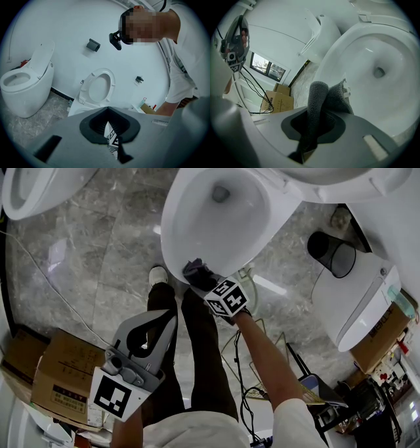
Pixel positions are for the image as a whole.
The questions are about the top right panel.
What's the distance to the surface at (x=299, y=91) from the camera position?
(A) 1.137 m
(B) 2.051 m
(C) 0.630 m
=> A
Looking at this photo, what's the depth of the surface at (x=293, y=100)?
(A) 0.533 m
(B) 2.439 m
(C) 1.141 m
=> C
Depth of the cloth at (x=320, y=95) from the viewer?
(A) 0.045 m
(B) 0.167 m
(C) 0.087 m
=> C
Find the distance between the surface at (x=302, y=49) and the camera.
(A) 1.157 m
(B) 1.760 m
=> A
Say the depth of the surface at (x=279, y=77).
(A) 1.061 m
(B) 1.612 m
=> B
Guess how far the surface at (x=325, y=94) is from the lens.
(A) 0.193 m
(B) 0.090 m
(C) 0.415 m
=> B
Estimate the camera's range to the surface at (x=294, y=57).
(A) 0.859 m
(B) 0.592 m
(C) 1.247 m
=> C
